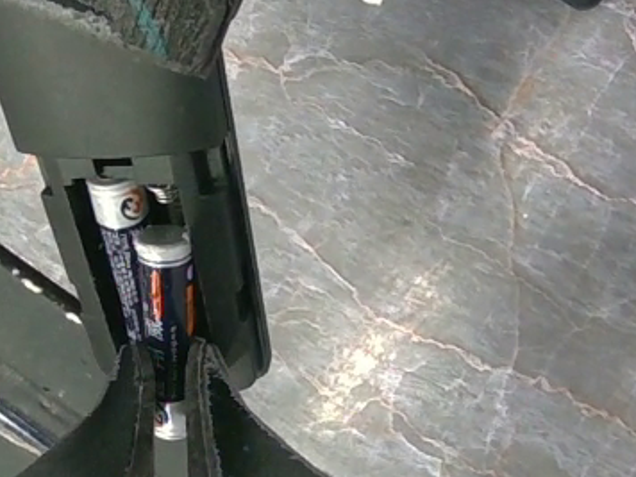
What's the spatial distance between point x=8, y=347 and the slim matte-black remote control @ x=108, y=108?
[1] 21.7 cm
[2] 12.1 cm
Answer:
1
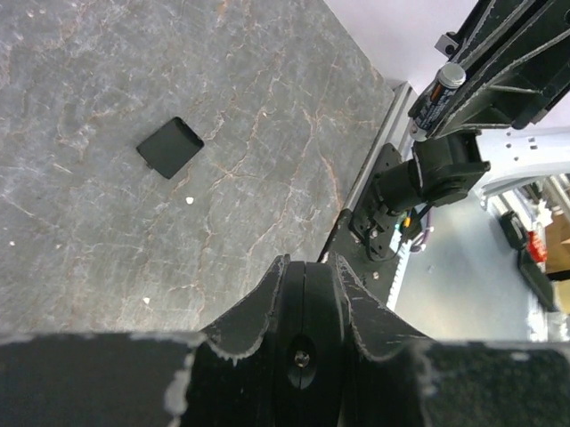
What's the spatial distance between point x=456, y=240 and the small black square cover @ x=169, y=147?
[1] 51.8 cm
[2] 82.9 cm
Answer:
1
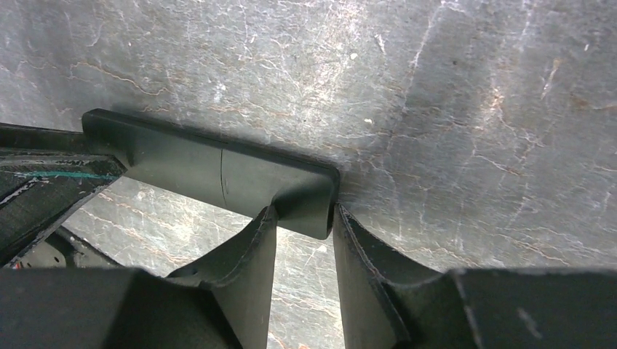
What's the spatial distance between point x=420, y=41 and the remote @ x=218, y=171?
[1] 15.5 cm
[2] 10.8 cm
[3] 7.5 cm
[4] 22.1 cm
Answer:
2
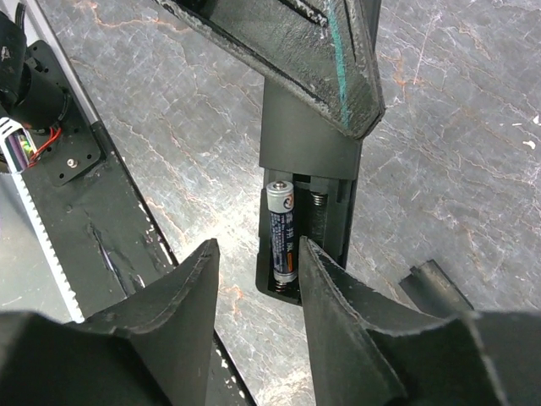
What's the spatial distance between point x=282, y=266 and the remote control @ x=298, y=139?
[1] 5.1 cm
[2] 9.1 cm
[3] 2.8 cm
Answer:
1
